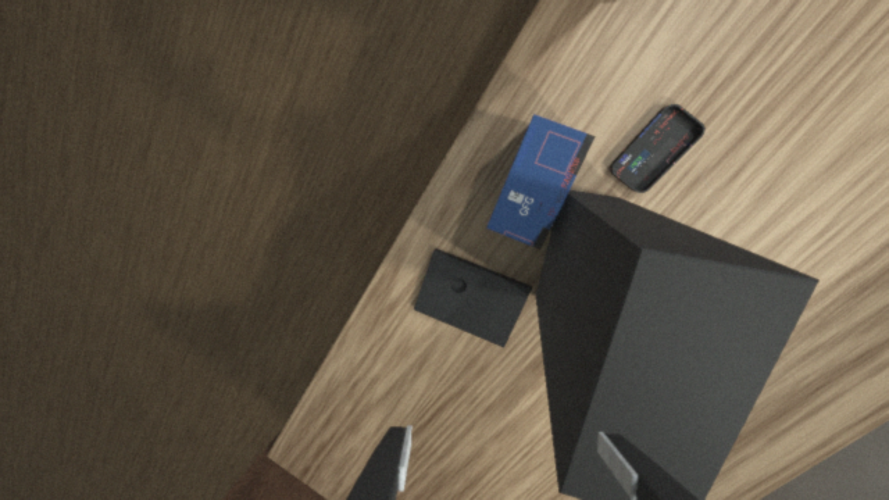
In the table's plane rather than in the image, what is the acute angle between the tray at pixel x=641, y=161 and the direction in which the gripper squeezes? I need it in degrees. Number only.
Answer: 55
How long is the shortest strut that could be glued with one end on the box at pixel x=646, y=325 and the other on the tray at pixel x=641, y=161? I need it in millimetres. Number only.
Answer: 13
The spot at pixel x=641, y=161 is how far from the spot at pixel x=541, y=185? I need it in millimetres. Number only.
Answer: 135
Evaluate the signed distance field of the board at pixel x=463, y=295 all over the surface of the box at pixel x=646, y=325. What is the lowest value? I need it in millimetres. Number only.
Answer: 7
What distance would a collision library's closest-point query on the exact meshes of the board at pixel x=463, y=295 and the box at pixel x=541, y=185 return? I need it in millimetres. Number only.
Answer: 66
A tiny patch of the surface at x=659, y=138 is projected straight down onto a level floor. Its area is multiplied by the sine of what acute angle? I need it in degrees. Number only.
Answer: 90
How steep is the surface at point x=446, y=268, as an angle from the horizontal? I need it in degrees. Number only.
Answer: 0
